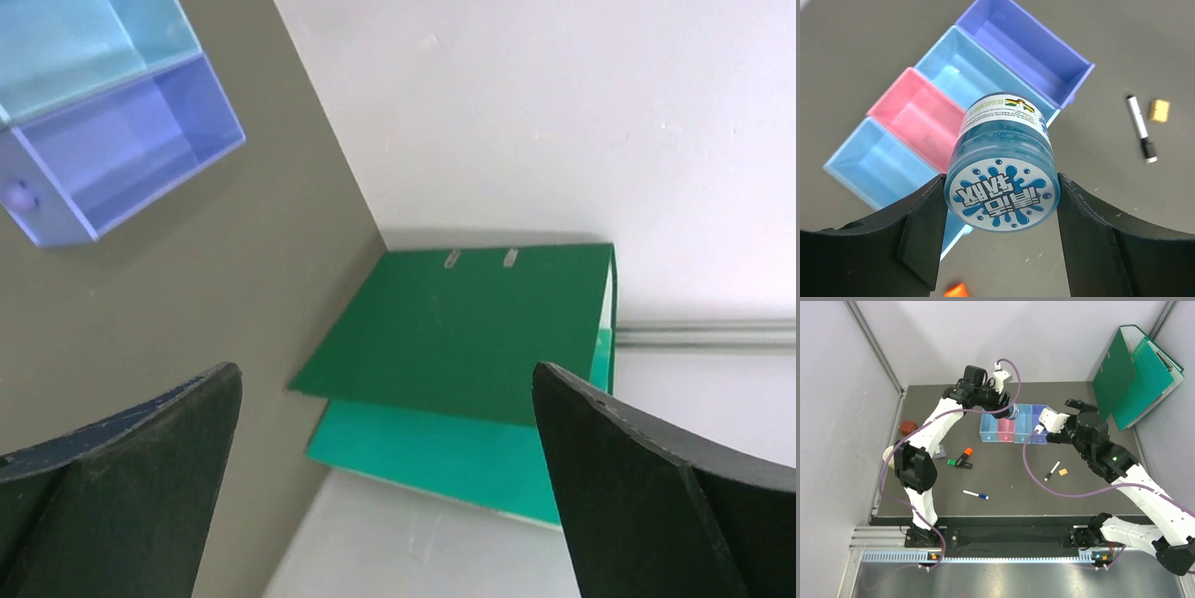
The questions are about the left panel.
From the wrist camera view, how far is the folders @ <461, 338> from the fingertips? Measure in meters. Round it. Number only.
0.38
